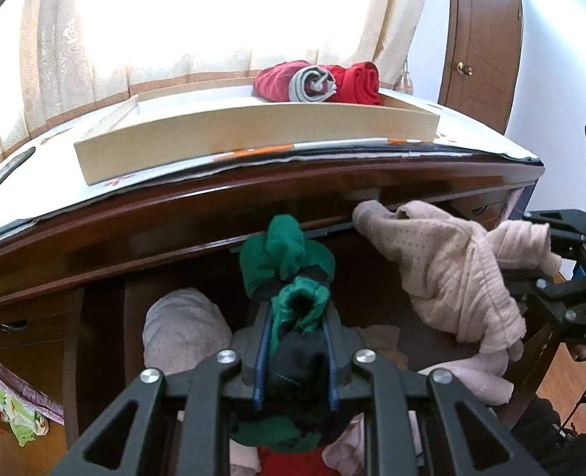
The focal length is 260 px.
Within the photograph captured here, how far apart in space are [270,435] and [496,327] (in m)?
0.12

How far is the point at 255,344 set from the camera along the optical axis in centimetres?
8.2

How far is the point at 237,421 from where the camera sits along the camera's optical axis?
0.247ft

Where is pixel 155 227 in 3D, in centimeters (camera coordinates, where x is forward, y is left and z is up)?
(12.8, 7.7, 0.6)

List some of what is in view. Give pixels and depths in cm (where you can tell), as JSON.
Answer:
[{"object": "open drawer", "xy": [105, 334], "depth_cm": 15.4}, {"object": "shallow wooden tray", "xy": [254, 135], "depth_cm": 14.9}, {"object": "pink underwear", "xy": [448, 260], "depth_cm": 12.7}, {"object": "brown door", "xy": [482, 36]}]

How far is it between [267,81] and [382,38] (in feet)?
2.00

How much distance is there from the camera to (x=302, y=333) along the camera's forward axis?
9.6 cm

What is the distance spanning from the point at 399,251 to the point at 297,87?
0.20m

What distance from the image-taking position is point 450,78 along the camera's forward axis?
0.80 m

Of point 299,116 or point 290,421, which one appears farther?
point 299,116

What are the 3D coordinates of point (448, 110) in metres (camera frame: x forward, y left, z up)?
(0.493, -0.392, 0.324)

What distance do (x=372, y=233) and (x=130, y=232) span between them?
0.490 feet

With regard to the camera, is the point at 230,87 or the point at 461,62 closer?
the point at 230,87

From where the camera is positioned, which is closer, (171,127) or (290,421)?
(290,421)

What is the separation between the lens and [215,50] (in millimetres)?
481

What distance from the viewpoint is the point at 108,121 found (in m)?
0.17

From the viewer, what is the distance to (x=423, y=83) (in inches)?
30.75

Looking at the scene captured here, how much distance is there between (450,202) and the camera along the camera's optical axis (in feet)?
0.93
